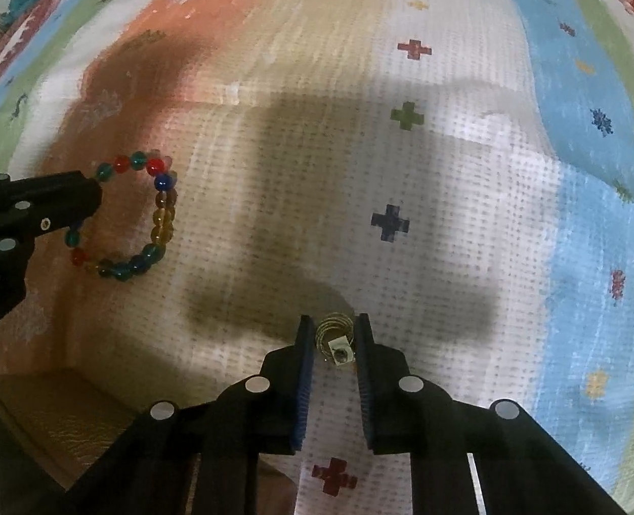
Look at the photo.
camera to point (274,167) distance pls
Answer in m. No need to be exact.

0.14

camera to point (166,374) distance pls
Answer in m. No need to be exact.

0.12

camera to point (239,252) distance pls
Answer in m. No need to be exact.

0.13

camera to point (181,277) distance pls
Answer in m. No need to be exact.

0.13

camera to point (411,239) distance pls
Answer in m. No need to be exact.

0.13

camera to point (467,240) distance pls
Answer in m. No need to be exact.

0.12

